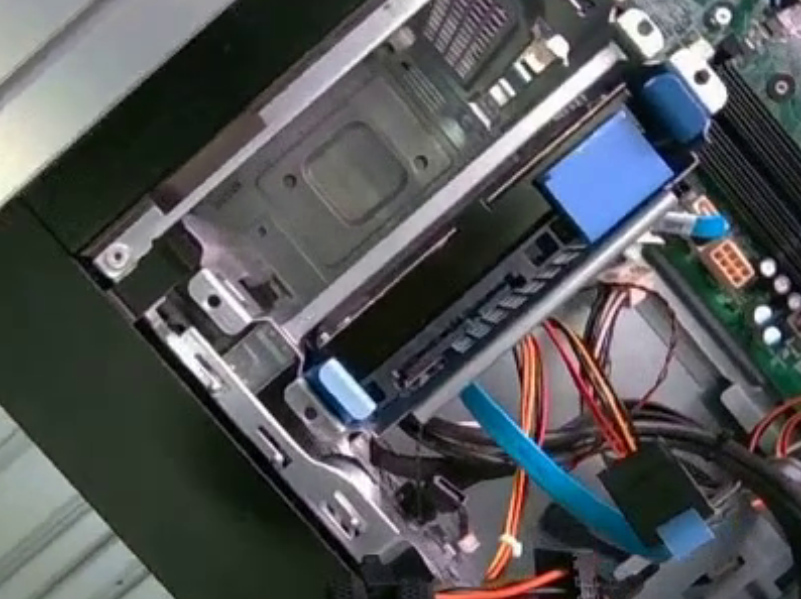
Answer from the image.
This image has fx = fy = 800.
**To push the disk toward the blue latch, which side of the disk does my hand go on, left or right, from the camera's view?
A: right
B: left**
B

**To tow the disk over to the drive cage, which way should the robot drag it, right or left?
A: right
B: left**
B

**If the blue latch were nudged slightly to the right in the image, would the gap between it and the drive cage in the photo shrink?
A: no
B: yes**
A

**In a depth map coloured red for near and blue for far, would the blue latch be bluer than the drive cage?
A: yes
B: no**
B

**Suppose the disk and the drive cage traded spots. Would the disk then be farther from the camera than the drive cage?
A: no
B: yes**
B

